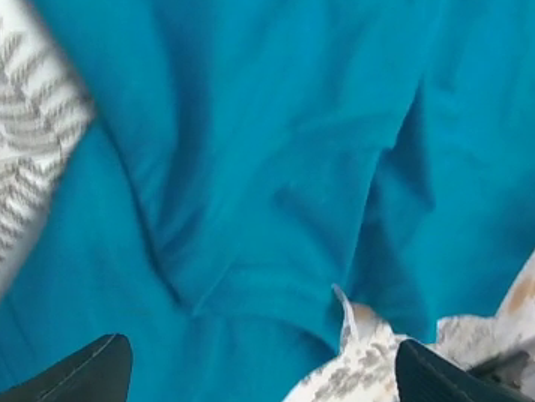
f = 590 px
measured fingertip distance to the blue cloth near x=342, y=98 (centimeters) = 10.8
